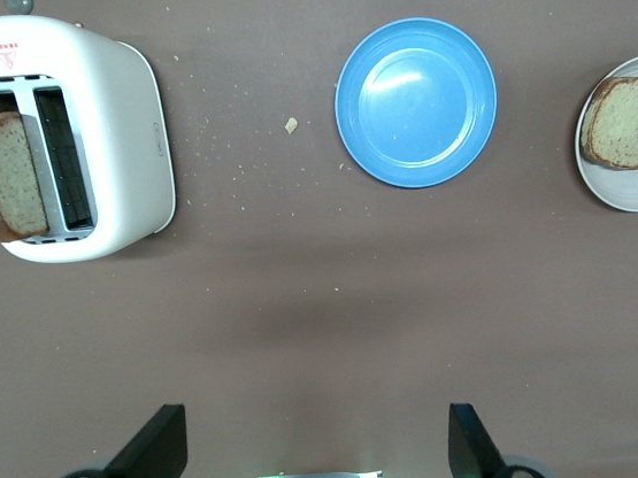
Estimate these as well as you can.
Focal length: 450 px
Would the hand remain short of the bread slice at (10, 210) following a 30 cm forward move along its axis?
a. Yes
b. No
b.
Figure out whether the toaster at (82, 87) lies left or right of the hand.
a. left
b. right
a.
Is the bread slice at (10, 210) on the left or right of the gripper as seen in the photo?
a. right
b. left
b.
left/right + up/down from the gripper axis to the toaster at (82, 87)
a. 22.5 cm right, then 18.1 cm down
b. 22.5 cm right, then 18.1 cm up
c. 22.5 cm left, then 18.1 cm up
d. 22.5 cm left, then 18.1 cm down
c.
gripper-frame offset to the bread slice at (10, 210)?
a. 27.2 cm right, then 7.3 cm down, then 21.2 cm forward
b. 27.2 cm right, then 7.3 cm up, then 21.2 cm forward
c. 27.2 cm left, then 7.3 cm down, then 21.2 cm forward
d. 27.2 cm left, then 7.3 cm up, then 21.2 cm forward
d.
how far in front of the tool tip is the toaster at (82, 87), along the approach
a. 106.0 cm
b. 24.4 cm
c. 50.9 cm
b.
